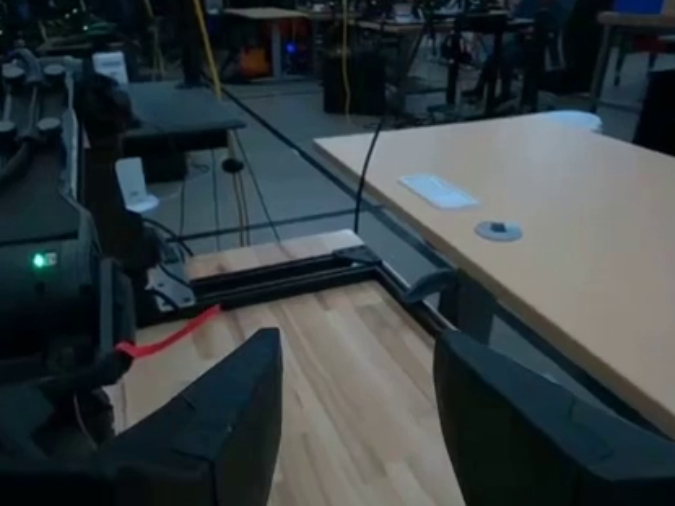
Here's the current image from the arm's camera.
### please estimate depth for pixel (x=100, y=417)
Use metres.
about 0.234 metres

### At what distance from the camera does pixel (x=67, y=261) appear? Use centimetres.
about 23.0 centimetres

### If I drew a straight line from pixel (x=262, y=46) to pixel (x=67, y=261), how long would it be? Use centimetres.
about 592.5 centimetres

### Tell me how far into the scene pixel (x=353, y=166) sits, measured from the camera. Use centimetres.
about 119.9 centimetres

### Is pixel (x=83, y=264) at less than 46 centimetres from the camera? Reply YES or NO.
YES

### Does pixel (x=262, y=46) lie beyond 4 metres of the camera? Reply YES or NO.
YES

